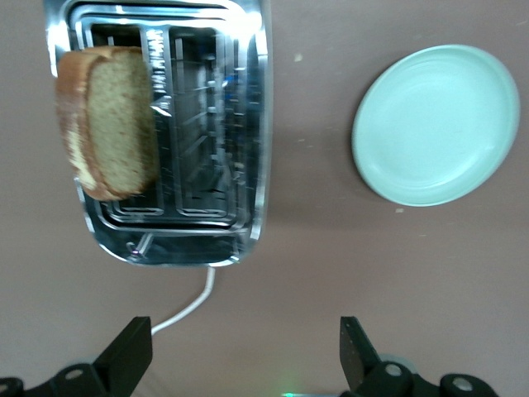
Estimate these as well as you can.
<question>Moving sideways at a steady speed, the slice @ (x=103, y=93) would exit the picture slowest by heading which way, right or left?</question>
<answer>right</answer>
<question>If the plate @ (x=438, y=119) must leave the photo by the nearest side, which way does it travel, right or left?</question>
<answer>right</answer>
